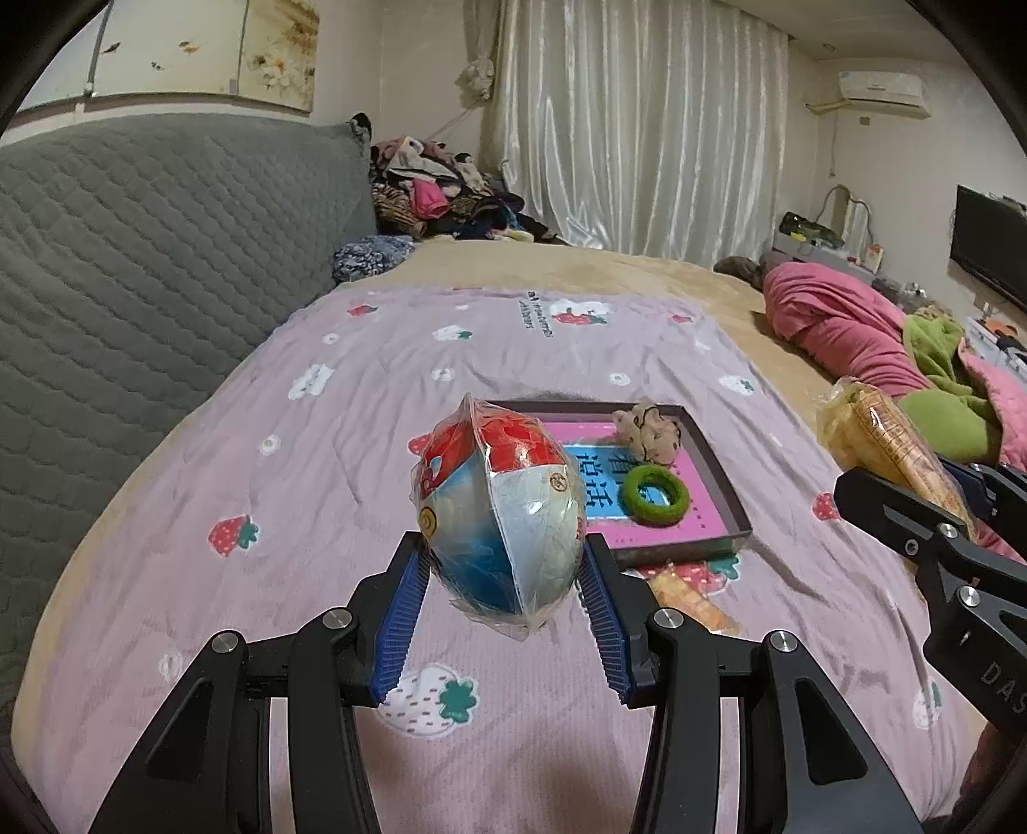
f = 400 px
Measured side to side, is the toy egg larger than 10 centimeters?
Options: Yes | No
No
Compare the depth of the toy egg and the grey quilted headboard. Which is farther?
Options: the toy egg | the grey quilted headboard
the grey quilted headboard
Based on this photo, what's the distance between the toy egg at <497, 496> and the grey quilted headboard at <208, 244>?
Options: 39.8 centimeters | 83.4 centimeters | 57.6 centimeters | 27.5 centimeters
83.4 centimeters
